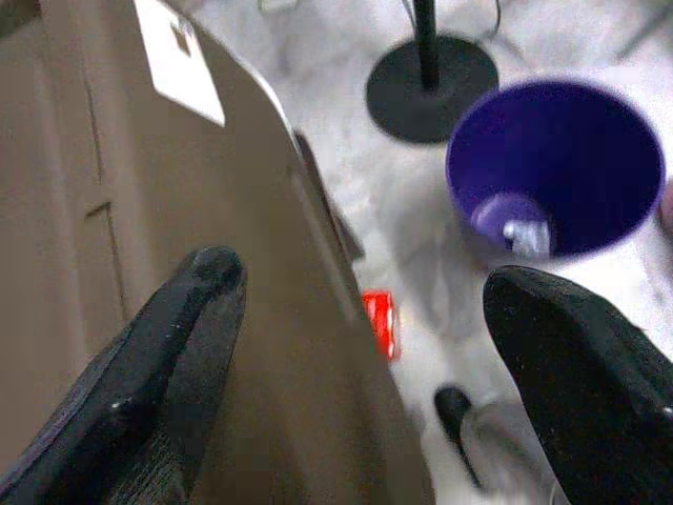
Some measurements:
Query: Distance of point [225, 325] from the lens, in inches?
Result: approximately 3 in
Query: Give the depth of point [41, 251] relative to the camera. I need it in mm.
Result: approximately 196 mm
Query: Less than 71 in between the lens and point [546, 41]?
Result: yes
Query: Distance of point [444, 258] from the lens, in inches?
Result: approximately 33 in
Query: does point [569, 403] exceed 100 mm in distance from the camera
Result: no
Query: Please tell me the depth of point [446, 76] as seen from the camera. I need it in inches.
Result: approximately 36 in
